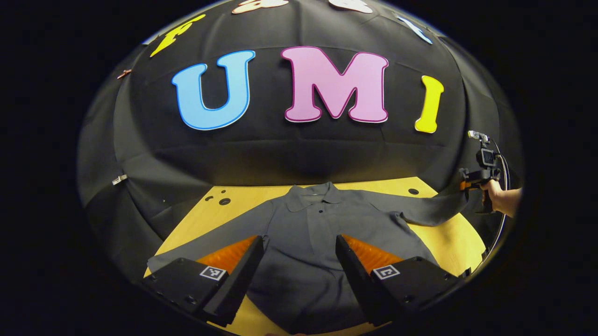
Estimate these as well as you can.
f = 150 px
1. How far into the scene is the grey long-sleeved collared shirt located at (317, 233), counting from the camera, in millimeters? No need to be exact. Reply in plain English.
It's roughly 389 millimeters from the lens.
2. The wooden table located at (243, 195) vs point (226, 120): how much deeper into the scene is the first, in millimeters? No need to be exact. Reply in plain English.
My estimate is 161 millimeters.
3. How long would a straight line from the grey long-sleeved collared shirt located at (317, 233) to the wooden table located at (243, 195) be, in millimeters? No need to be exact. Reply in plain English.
approx 372 millimeters
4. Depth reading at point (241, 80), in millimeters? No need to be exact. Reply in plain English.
It's roughly 370 millimeters from the lens.
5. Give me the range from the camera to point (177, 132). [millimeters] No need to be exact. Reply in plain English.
Point (177, 132) sits about 454 millimeters away.
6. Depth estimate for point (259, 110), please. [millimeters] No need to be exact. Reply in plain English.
The camera is 439 millimeters from point (259, 110).
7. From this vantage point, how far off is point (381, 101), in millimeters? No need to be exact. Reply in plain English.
About 407 millimeters from the camera.
